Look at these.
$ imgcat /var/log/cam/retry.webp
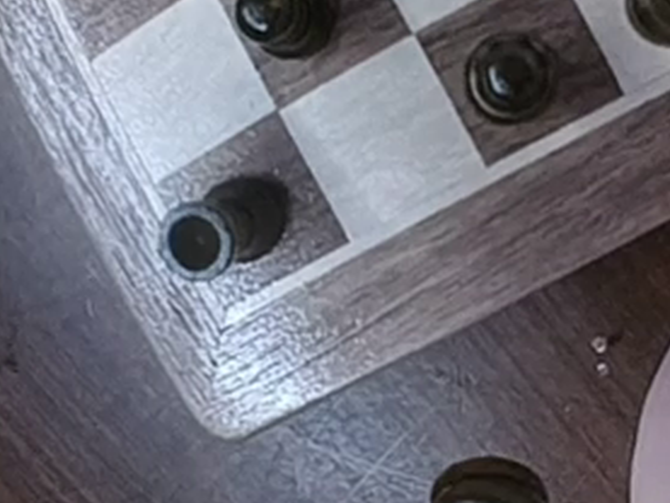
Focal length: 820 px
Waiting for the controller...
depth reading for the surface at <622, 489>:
0.187 meters
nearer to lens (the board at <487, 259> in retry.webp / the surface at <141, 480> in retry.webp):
the board at <487, 259> in retry.webp
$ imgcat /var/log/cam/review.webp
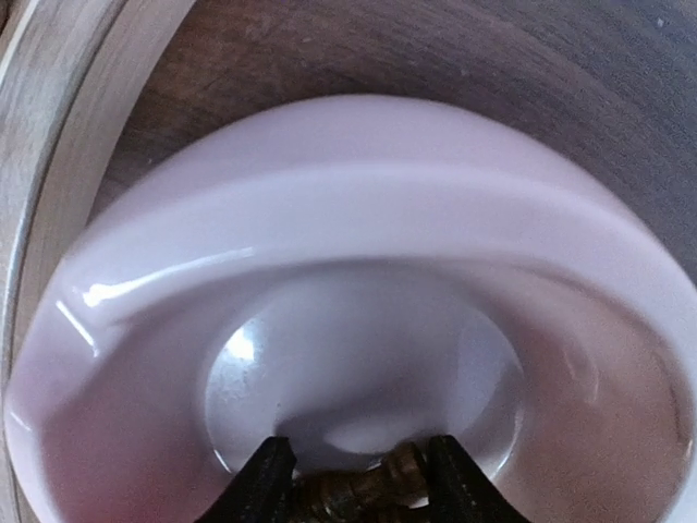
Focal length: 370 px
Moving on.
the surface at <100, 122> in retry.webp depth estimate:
0.169 meters
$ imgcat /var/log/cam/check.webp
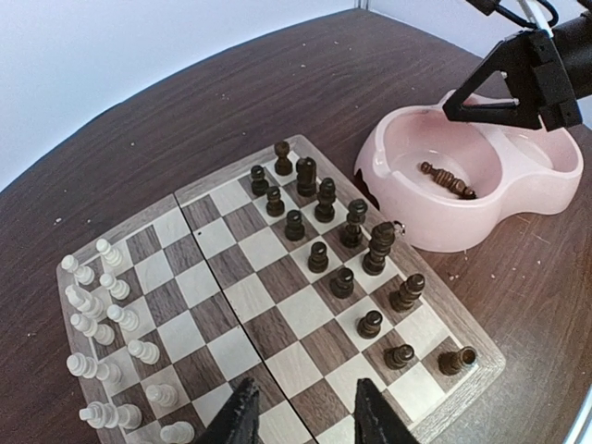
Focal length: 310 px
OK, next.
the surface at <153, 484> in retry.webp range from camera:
0.209 meters
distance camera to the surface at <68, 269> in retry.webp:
0.203 meters
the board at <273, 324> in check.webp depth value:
0.210 meters
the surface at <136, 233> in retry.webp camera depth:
0.172 meters
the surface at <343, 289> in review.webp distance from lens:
0.076 meters
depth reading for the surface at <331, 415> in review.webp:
0.084 meters
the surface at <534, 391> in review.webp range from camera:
0.081 meters
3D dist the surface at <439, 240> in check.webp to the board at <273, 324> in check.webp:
0.156 meters
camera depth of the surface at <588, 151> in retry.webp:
0.152 meters
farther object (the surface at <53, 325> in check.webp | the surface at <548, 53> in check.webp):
the surface at <53, 325> in check.webp
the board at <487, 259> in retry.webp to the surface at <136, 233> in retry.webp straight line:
0.073 meters
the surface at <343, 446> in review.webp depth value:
0.086 meters
